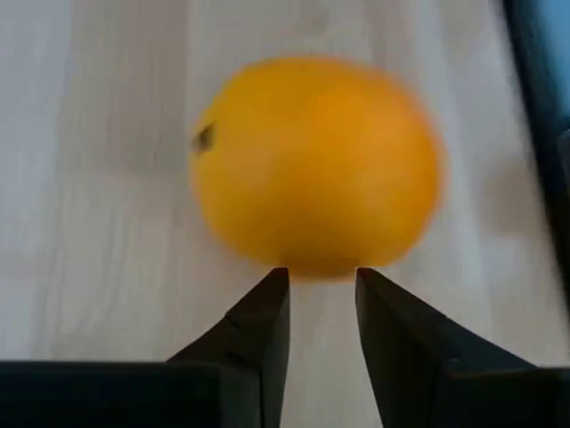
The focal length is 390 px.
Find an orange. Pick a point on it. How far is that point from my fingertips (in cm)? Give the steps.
Where the fingertips would meet: pixel (318, 286), depth ≈ 11.0 cm
Orange: pixel (315, 159), depth ≈ 11.3 cm
Forward = object depth − fingertip depth = 11.3 − 11.0 = 0.3 cm
Right of the fingertips ≈ -0.1 cm
Down from the fingertips ≈ -3.6 cm
Total distance = √(forward² + right² + down²) = √(0.3² + (-0.1)² + (-3.6)²) = 3.6 cm
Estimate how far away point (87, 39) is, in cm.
17.0
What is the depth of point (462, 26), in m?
0.248
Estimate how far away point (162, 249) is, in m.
0.155
